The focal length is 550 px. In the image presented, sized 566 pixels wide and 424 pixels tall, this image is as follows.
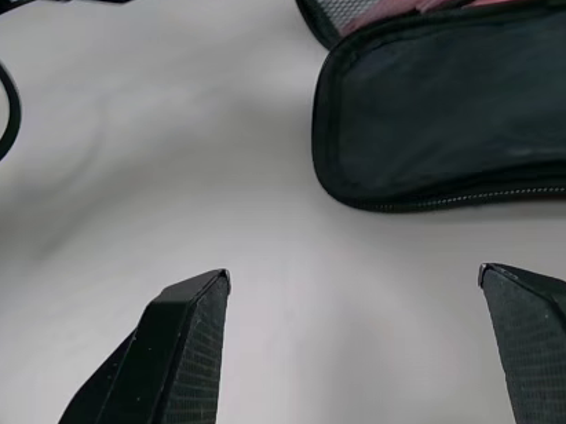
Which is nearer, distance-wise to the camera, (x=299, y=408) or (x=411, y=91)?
(x=299, y=408)

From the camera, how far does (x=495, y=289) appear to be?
3.89 inches

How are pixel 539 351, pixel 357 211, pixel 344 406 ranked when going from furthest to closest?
pixel 357 211 → pixel 344 406 → pixel 539 351

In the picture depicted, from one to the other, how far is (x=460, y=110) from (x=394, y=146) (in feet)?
0.099

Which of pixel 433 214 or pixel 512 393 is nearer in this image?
pixel 512 393

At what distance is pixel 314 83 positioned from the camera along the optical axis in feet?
0.908

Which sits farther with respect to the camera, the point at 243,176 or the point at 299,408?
the point at 243,176

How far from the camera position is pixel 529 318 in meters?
0.082

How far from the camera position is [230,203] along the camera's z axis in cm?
23.1

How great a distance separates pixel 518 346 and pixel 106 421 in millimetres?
64

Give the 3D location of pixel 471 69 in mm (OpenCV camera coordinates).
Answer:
(81, -61, 233)

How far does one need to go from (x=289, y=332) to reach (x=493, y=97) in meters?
0.125

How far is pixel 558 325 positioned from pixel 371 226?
0.425ft

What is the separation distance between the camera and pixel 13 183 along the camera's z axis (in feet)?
0.926

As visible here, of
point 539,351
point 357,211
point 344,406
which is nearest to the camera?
point 539,351

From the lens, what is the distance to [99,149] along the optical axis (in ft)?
0.933

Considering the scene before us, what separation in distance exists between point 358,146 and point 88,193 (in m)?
0.131

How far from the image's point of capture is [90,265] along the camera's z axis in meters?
0.227

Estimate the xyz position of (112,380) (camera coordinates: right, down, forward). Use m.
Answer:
(-0.021, 0.021, 0.067)

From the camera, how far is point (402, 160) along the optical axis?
0.680 feet

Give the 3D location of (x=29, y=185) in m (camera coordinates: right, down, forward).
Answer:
(-0.129, -0.014, 0.278)

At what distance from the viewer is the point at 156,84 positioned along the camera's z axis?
1.031 feet

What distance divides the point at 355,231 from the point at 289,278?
0.101ft
